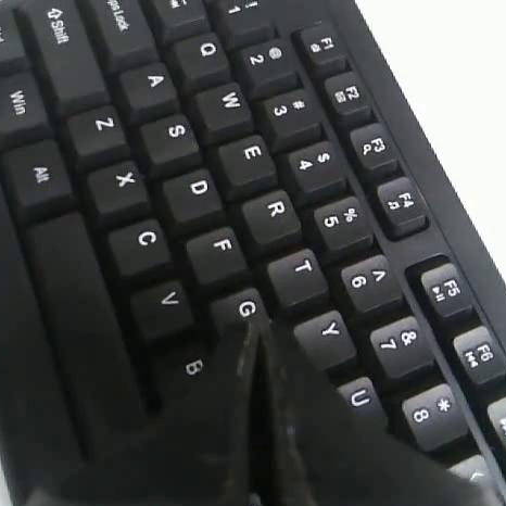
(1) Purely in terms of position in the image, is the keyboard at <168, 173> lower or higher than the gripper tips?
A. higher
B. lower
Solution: A
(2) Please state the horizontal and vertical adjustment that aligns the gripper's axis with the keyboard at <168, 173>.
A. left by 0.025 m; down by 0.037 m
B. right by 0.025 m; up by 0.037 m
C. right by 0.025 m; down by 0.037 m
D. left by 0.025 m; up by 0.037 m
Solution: D
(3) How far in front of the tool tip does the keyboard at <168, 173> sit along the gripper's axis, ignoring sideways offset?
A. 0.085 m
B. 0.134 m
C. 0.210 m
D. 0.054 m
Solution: D
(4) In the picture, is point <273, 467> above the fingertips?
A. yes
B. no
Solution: B
